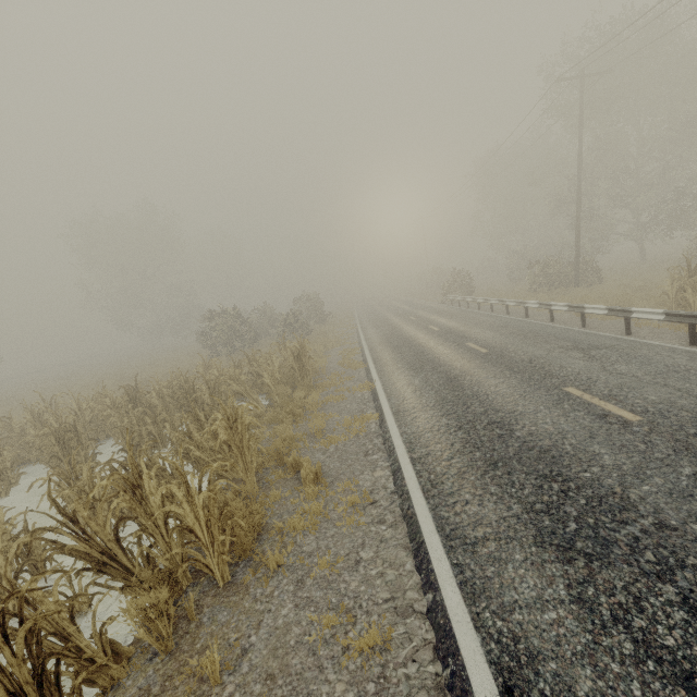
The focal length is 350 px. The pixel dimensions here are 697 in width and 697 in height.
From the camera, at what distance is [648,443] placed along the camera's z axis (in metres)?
4.76

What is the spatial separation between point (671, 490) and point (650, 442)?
110 centimetres

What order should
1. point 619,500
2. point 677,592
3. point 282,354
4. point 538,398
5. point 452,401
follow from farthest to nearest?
point 282,354 > point 452,401 > point 538,398 > point 619,500 > point 677,592

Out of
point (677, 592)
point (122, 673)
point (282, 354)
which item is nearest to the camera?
point (677, 592)

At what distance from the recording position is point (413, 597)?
350 cm

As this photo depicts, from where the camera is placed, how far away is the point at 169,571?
14.3 ft

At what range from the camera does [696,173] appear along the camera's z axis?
23250mm

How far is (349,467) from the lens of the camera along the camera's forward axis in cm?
635

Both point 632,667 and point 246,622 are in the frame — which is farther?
point 246,622

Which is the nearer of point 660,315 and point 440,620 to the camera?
point 440,620

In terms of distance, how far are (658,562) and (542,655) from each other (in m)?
1.43

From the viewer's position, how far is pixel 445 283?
30.4 meters

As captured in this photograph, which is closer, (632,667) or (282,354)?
(632,667)

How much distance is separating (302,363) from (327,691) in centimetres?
987

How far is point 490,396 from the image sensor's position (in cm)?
752

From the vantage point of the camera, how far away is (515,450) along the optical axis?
534 cm

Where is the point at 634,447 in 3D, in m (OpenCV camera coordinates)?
(3.90, 1.35, 4.76)

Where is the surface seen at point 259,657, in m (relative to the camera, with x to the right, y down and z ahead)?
(-0.83, 2.89, 3.27)

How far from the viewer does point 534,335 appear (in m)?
12.1

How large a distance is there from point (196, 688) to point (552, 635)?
3.08 metres
